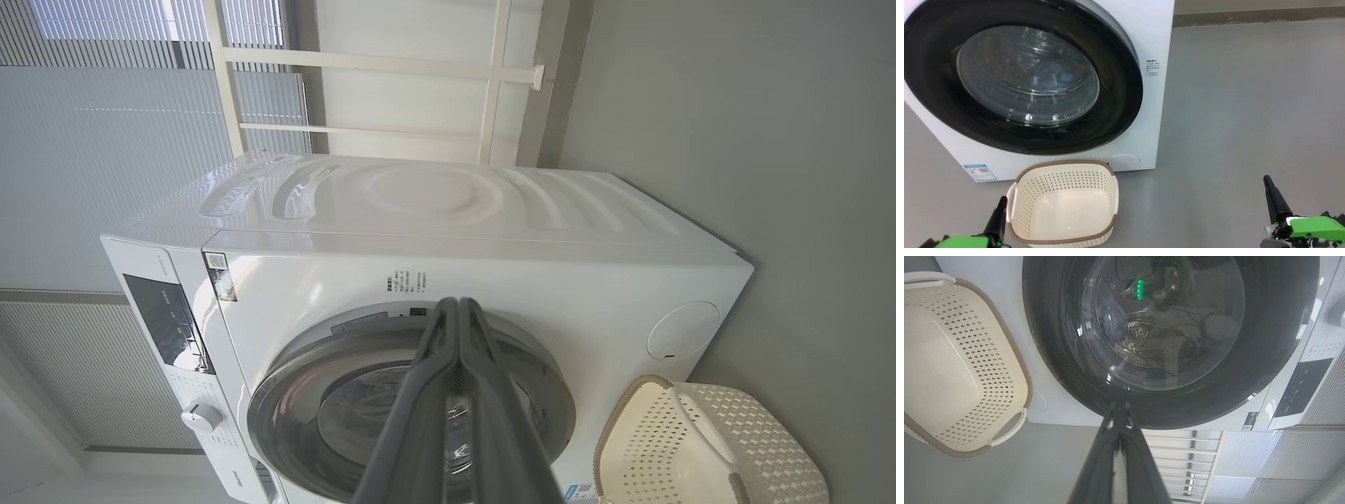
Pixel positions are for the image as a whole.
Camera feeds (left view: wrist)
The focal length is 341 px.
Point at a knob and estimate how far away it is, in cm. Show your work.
Pixel: (202, 416)
Endpoints: (189, 404), (213, 430)
Span in pixels = √((213 - 189)² + (430 - 404)²) = 35 px
Actual span ≈ 4.8 cm
Distance from the camera = focal length × actual span / span in pixels = 341 × 4.8 / 35 = 46.8 cm
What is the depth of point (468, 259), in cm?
37.2
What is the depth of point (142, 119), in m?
1.046
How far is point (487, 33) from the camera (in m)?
1.012
